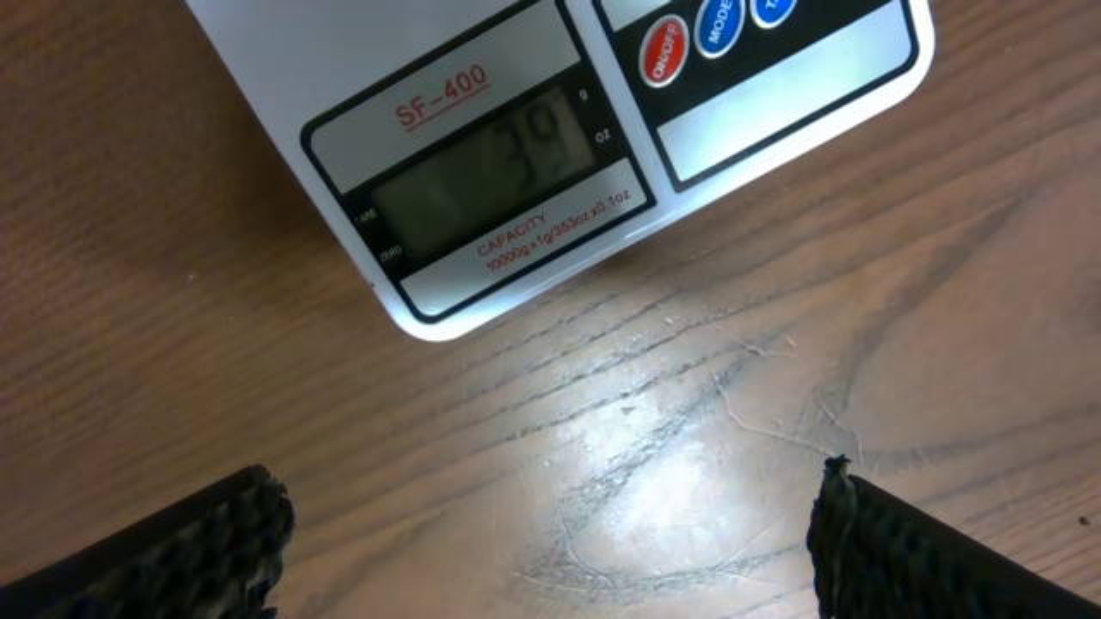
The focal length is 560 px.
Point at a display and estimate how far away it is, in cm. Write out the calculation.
Pixel: (460, 189)
Opposite edges: (393, 229), (578, 124)
Size in pixels = √((578 - 393)² + (229 - 124)²) = 213 px
True size ≈ 5.2 cm
Depth = focal length × true size / size in pixels = 560 × 5.2 / 213 = 13.7 cm
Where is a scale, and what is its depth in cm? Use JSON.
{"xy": [503, 131], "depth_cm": 13.2}
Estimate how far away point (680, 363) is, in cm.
16.8
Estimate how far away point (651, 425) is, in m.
0.172
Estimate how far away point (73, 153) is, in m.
0.148
